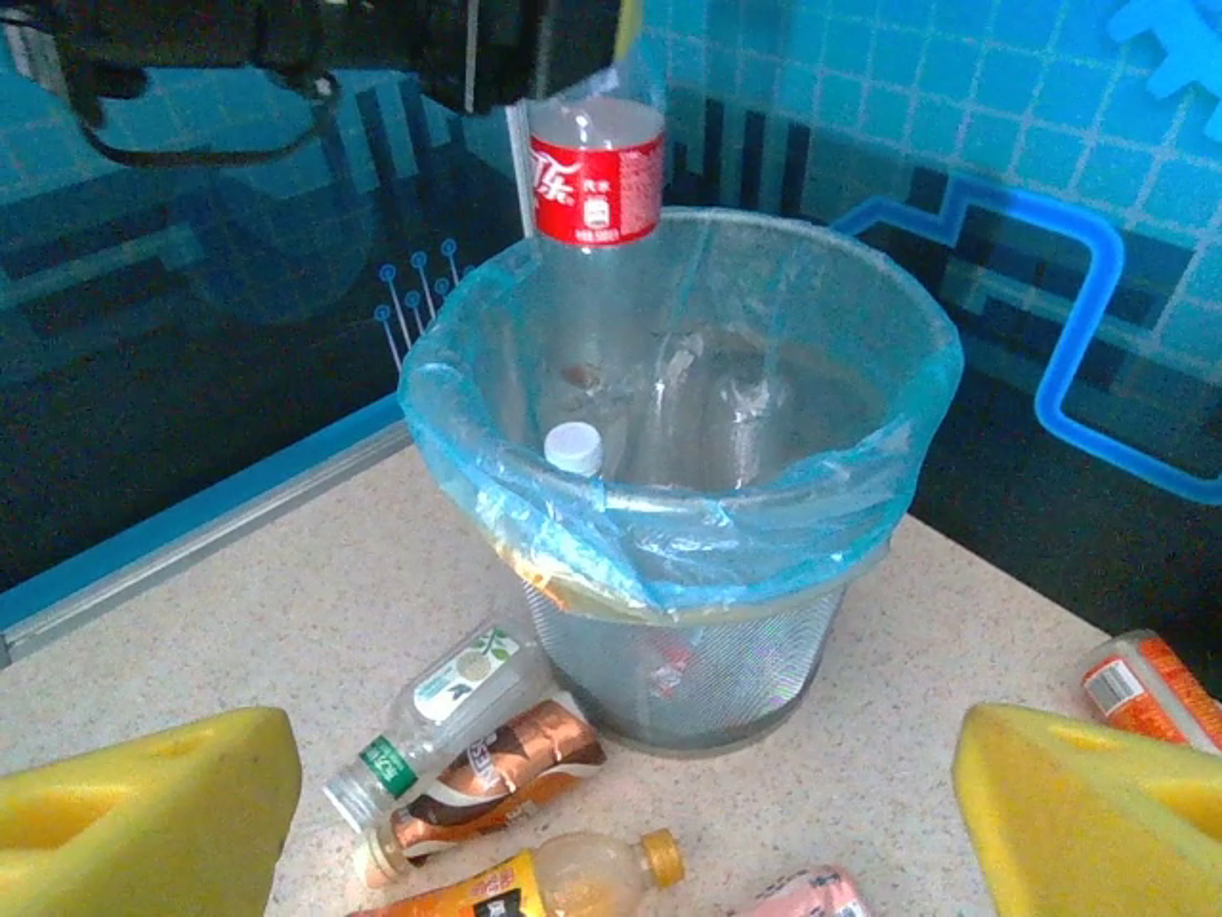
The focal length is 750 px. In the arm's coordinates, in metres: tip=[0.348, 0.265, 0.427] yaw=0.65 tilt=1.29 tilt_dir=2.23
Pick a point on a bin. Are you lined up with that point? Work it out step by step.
Bin: at (671, 505)
Going straight down, the gripper lands: below the image
Error right in the image: about 0.017 m
Error up in the image: about 0.174 m
Image right, in the arm's axes = (cos(yaw), sin(yaw)) = (cos(0.65), sin(0.65)) = (0.796, 0.605)
Image up, in the arm's axes = (-sin(yaw), cos(yaw)) = (-0.605, 0.796)
Move = error right * image right + error up * image up = 0.017 * (0.796, 0.605) + 0.174 * (-0.605, 0.796) = (-0.092, 0.149) m
Target = tip + move = (0.348, 0.265) + (-0.092, 0.149) = (0.256, 0.414) m
Distance to move = sqrt((-0.092)^2 + 0.149^2) = 0.175 m
Lined up (within 0.02 m)? 0.175 >= 0.02, so no
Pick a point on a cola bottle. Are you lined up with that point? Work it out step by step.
Cola bottle: at (592, 182)
Going straight down, the gripper lands: below the image
Error right in the image: about -0.011 m
Error up in the image: about 0.281 m
Image right, in the arm's axes = (cos(yaw), sin(yaw)) = (cos(0.65), sin(0.65)) = (0.796, 0.605)
Image up, in the arm's axes = (-sin(yaw), cos(yaw)) = (-0.605, 0.796)
Move = error right * image right + error up * image up = -0.011 * (0.796, 0.605) + 0.281 * (-0.605, 0.796) = (-0.179, 0.217) m
Target = tip + move = (0.348, 0.265) + (-0.179, 0.217) = (0.169, 0.482) m
Distance to move = sqrt((-0.179)^2 + 0.217^2) = 0.281 m
Lined up (within 0.02 m)? 0.281 >= 0.02, so no
